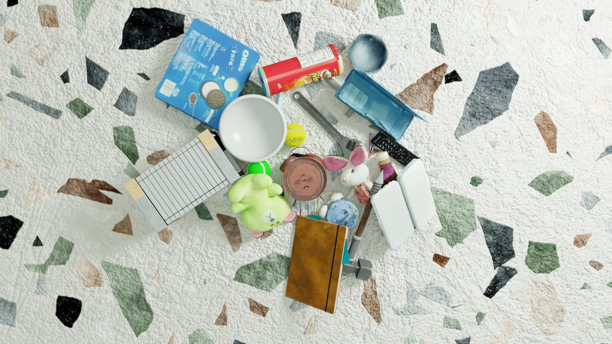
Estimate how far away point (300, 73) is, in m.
1.12
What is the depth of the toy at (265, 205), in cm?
116.3
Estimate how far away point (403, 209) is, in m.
1.14
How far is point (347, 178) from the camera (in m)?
1.15
